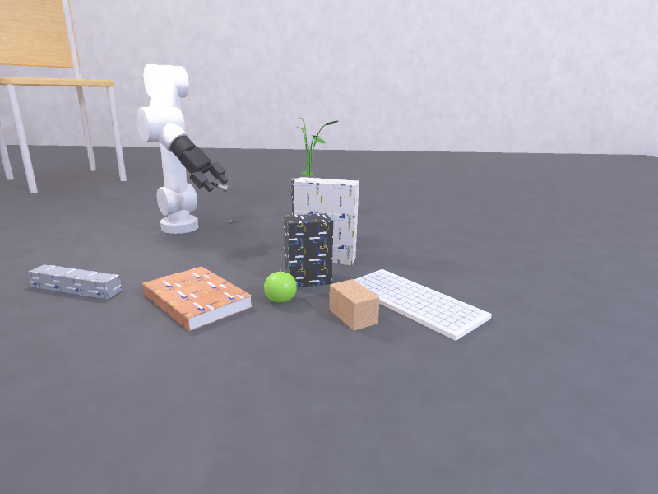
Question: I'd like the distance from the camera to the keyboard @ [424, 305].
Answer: 90.4 centimeters.

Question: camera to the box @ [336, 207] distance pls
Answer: 109.7 centimeters.

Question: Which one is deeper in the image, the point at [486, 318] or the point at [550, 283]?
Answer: The point at [550, 283].

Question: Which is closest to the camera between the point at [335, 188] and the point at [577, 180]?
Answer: The point at [335, 188].

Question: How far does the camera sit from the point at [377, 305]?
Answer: 84.3 centimeters.

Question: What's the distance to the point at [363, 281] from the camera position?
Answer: 100.6 centimeters.

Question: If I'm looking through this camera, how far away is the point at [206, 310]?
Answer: 83.8 centimeters.

